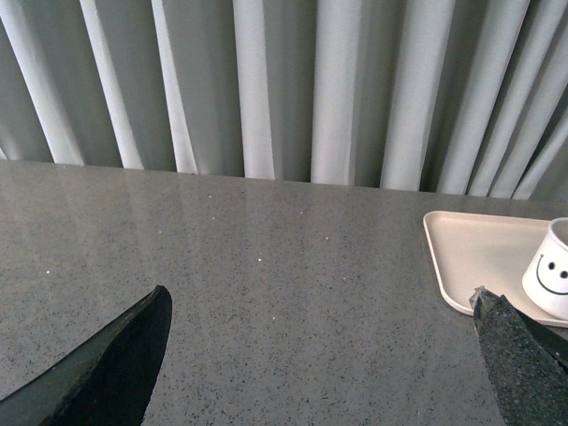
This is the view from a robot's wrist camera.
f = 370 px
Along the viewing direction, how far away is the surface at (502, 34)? 517 millimetres, roughly.
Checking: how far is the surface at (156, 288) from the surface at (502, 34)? I'd say 602 millimetres.
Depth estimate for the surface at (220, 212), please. Close to 614 millimetres.
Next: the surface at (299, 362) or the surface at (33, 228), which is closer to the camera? The nearer one is the surface at (299, 362).
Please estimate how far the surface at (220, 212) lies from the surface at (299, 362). About 316 millimetres apart.
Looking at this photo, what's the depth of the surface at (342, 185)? The camera is 704 millimetres from the surface at (342, 185).
